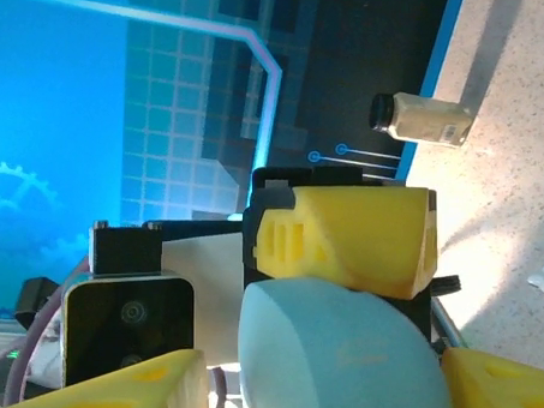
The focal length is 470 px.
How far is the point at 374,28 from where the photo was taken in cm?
63.4

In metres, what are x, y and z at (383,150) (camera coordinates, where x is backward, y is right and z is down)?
(-0.715, 0.173, -0.083)

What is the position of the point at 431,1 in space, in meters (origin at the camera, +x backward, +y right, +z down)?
(-0.623, 0.219, -0.278)

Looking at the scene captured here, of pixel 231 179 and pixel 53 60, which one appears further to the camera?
pixel 231 179

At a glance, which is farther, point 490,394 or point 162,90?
point 162,90

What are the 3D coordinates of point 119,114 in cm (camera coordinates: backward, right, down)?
(-66.7, -20.9, -12.4)

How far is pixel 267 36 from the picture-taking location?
0.631 m

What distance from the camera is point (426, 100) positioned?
0.510 m

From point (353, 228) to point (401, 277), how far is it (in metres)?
0.015

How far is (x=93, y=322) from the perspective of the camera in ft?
0.506

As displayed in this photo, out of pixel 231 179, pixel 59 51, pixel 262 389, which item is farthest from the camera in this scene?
pixel 231 179

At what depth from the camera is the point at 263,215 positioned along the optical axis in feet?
0.466

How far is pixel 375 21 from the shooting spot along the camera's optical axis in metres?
0.630

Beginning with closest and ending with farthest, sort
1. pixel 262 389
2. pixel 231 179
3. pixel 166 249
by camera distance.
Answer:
pixel 262 389 → pixel 166 249 → pixel 231 179

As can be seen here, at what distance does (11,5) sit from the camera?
598mm

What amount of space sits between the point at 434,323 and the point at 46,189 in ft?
1.859

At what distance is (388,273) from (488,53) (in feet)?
1.577

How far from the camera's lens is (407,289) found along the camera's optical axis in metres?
0.095

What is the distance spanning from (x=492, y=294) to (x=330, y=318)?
40.9 centimetres

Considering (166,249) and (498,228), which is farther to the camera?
(498,228)

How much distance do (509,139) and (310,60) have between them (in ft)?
1.019

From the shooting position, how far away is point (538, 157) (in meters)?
0.388

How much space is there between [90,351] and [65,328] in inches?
0.42
